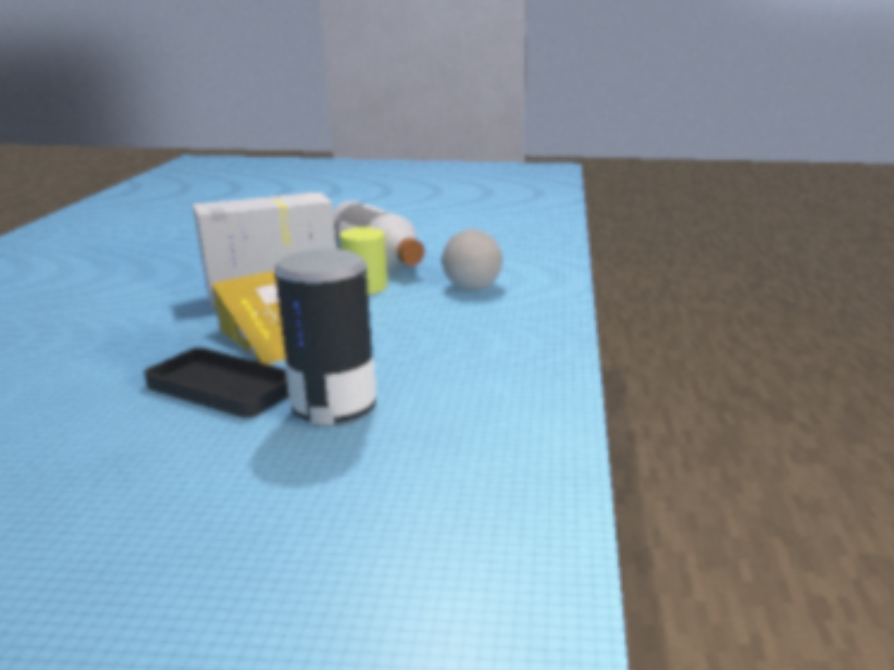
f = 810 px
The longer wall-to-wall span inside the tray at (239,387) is 113 millimeters.
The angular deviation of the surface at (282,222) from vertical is 0°.
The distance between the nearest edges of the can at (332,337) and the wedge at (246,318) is 79 millimeters.
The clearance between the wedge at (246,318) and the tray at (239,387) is 19 millimeters.
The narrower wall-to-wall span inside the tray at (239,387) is 57 millimeters.
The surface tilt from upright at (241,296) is 65°.
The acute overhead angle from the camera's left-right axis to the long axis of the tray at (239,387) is 31°.
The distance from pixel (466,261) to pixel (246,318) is 232 millimeters.
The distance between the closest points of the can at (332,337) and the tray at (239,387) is 13 millimeters.
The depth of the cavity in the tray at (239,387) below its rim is 12 millimeters.
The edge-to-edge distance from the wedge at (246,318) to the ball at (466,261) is 169 millimeters.
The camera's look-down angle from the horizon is 23°.
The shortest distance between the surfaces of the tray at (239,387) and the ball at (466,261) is 247 millimeters.
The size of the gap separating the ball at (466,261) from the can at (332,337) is 234 millimeters.
